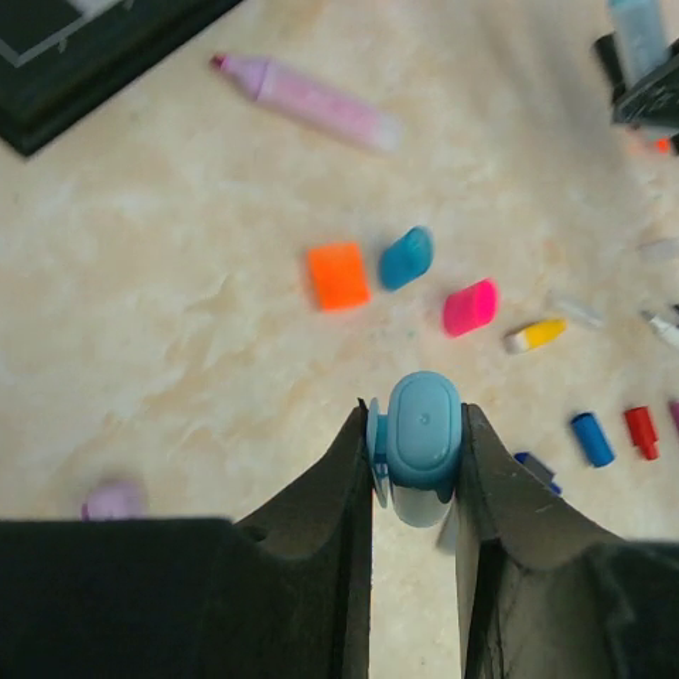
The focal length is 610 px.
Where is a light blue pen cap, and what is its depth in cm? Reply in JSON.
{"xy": [403, 265], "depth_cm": 30.8}
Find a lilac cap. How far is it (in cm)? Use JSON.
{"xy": [678, 406], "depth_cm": 41.6}
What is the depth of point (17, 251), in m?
0.245
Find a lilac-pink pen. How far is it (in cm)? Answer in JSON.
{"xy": [279, 88], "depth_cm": 30.6}
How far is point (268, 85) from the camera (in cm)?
30.4
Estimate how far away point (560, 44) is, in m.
0.447
